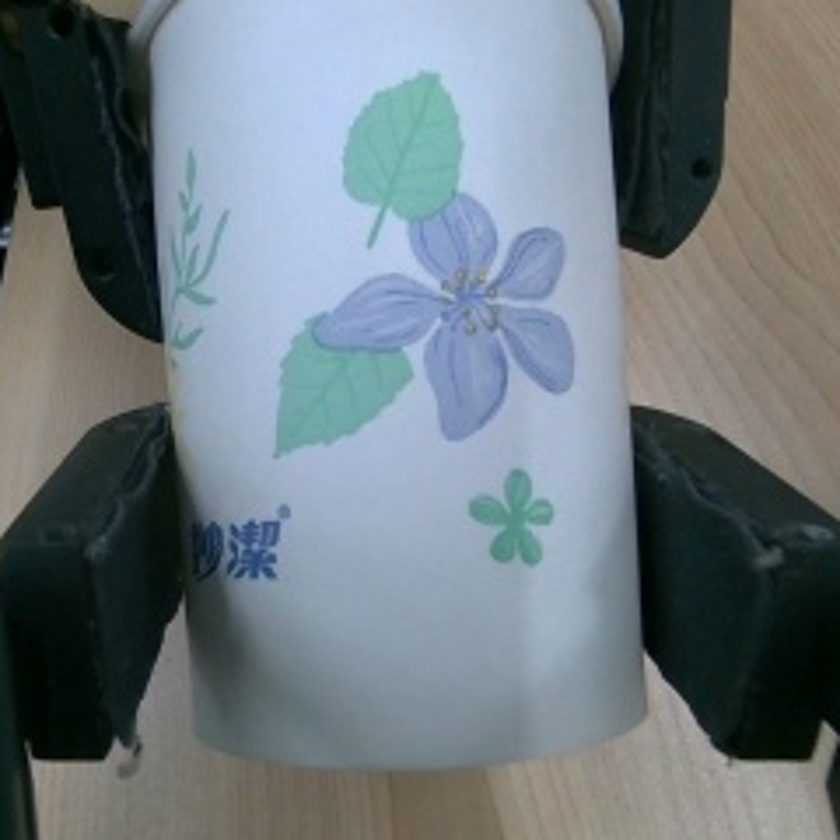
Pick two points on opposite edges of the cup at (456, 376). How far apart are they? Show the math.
Physical span ≈ 4.7 cm
Endpoints: (168, 392), (622, 367)
Span in pixels = √((622 - 168)² + (392 - 367)²) = 455 px
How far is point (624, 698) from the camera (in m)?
0.074
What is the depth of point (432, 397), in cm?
6.8
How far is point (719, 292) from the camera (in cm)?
22.0
